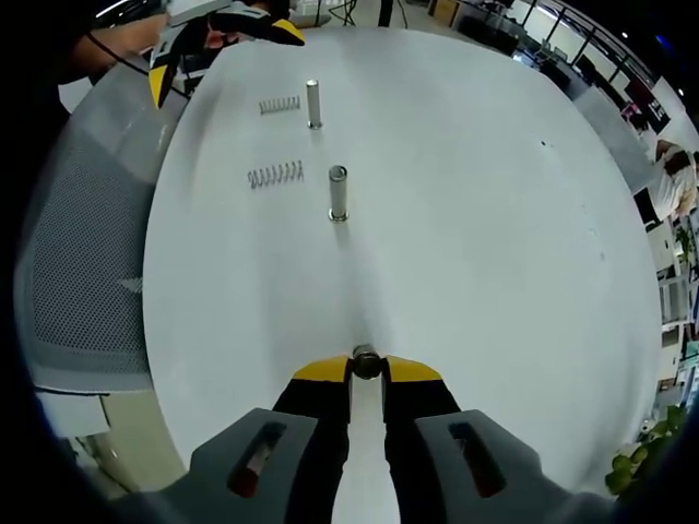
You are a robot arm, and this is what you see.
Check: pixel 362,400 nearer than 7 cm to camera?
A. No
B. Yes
A
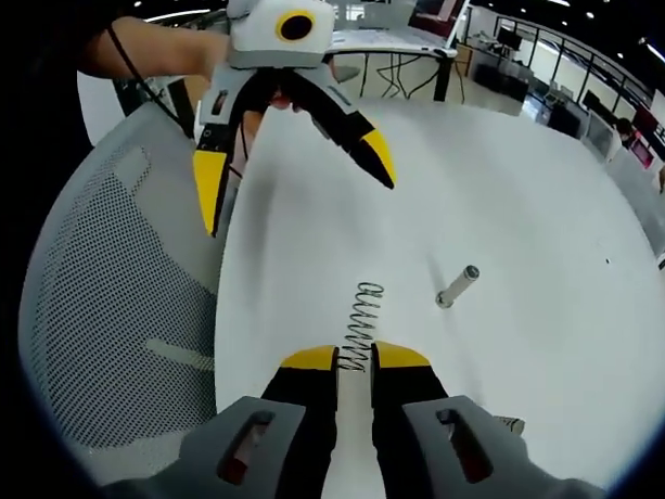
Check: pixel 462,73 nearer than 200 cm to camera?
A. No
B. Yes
A
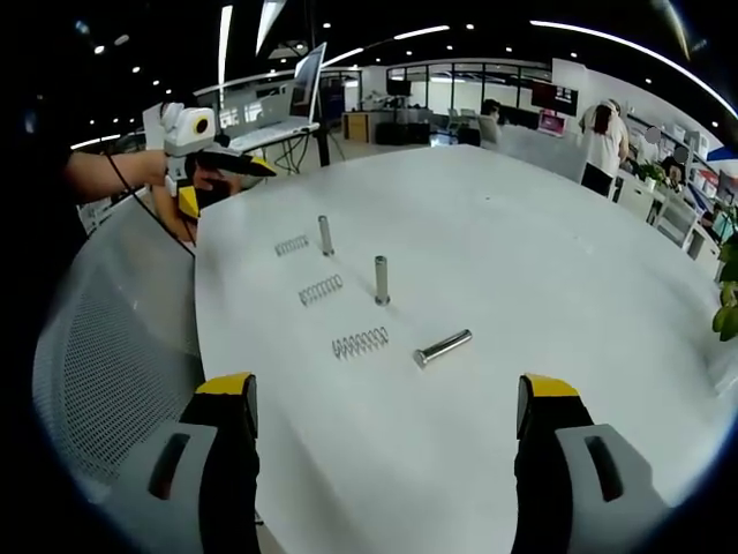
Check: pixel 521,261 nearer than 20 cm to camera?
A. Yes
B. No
B
